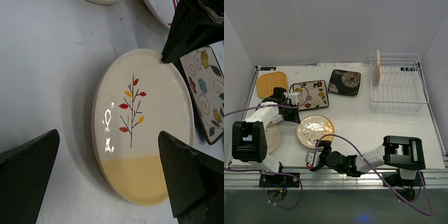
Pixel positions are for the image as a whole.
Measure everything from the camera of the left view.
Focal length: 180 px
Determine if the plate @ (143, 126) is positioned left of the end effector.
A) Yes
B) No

B

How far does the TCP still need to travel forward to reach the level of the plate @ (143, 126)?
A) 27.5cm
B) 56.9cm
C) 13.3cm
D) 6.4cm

D

